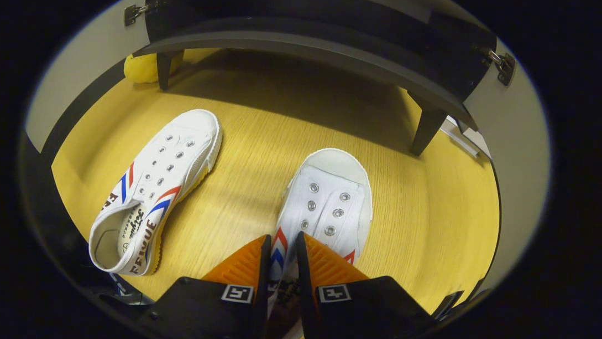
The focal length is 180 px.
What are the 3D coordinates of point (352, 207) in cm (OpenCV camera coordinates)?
(4.5, 3.8, 14.5)

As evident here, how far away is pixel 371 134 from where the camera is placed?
23.5cm

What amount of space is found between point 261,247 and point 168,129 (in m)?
0.166

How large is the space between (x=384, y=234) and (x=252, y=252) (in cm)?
13.9

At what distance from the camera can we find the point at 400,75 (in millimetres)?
127

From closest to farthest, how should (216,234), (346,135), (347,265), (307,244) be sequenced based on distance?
(347,265)
(307,244)
(216,234)
(346,135)

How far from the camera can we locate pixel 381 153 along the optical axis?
22.1 cm

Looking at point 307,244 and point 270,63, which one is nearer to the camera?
point 307,244

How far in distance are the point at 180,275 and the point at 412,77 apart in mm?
318

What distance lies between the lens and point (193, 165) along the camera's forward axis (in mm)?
137

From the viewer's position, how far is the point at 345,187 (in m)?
0.152

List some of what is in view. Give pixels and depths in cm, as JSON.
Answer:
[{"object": "light wooden desk", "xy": [239, 195], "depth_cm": 16.3}]

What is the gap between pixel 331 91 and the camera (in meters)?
0.270

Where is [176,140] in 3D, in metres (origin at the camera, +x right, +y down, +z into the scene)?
(-0.125, -0.033, 0.144)

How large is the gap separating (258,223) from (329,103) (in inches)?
8.43

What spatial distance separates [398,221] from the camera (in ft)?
0.582

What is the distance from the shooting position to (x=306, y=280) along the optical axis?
0.266 ft
